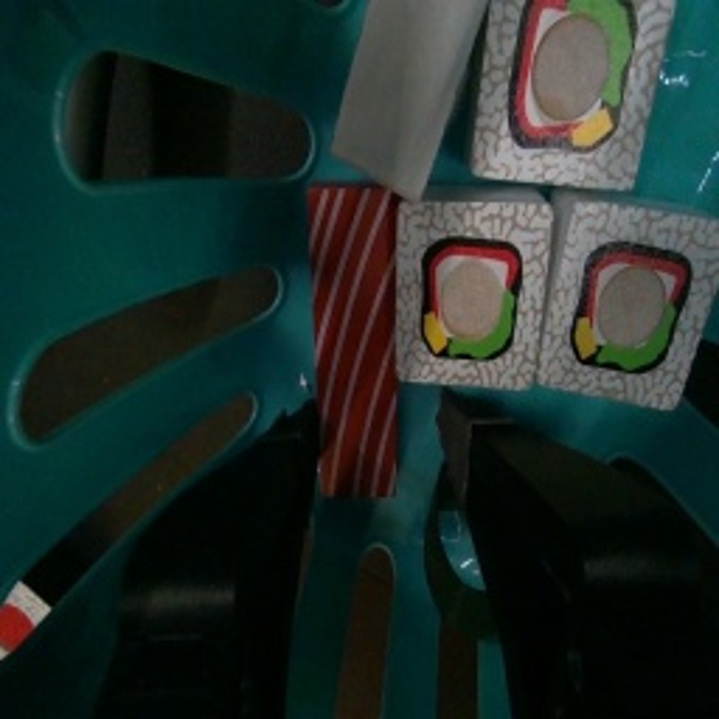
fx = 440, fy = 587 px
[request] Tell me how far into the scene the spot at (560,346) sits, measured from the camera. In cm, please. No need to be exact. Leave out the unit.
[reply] 12
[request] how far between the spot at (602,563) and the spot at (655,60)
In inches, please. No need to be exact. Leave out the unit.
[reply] 3
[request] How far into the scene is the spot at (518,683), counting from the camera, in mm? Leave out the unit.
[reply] 100
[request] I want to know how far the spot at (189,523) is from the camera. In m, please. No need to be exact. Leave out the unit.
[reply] 0.08
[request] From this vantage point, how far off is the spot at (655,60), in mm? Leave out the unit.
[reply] 94
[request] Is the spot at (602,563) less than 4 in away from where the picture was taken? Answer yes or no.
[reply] yes
